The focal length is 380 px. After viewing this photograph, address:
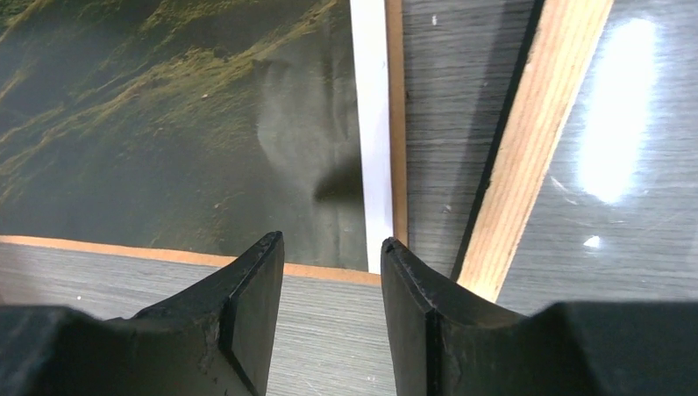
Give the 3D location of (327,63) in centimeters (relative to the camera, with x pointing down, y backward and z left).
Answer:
(-5.0, -14.2, 0.8)

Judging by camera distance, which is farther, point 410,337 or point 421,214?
point 421,214

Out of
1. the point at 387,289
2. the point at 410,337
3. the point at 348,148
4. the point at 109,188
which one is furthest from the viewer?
the point at 109,188

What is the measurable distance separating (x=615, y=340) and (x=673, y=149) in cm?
12.6

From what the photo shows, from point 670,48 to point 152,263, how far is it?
0.250 meters

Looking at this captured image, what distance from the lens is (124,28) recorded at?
15.8 cm

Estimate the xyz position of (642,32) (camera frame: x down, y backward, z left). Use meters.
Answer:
(-0.049, -0.115, -0.087)

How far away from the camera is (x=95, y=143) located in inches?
7.50

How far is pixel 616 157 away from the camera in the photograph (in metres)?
0.130

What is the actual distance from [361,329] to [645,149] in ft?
0.465

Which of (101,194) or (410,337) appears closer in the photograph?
(410,337)

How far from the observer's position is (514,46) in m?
0.125

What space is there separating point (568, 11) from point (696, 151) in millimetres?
69

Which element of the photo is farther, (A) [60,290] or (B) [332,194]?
(A) [60,290]

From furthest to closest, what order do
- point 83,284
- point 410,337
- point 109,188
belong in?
point 83,284, point 109,188, point 410,337

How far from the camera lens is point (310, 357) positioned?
0.215 metres

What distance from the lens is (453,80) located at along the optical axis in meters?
0.134

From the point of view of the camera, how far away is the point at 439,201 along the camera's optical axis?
0.507 ft

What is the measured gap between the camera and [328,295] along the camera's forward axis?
192 mm

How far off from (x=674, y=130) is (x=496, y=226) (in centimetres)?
6.2

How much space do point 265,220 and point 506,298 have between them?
0.114 metres

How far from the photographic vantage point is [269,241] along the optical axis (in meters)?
0.135

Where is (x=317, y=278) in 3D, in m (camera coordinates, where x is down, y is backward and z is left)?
(0.040, -0.189, 0.016)
